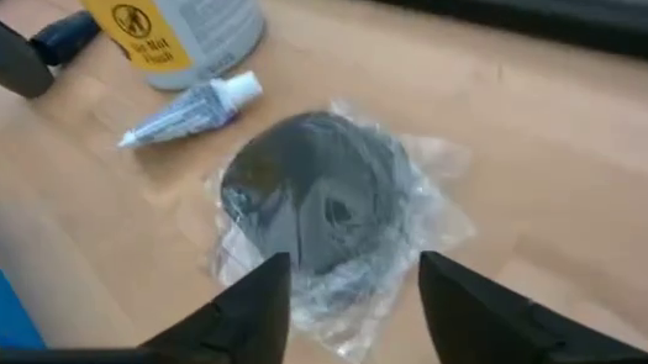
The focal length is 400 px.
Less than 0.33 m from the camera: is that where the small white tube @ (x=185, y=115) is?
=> yep
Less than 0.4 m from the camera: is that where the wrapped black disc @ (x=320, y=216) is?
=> yep
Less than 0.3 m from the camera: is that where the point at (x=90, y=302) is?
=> yep
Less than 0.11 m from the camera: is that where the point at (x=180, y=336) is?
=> yep
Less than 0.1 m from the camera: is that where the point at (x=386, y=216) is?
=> nope
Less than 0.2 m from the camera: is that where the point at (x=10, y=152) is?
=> nope
